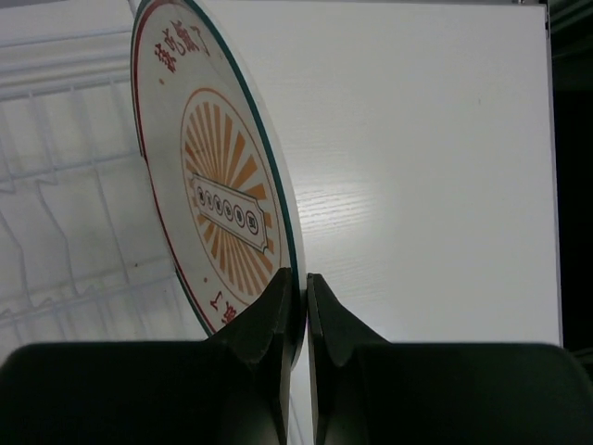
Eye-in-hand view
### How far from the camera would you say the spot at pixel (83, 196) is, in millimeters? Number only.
312

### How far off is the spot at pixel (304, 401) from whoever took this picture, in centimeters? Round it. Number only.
37

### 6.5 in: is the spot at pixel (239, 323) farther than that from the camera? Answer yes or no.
no

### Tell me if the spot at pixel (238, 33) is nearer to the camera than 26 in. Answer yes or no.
yes

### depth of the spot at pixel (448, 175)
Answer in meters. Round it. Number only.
0.40

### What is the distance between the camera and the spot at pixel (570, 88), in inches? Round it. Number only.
23

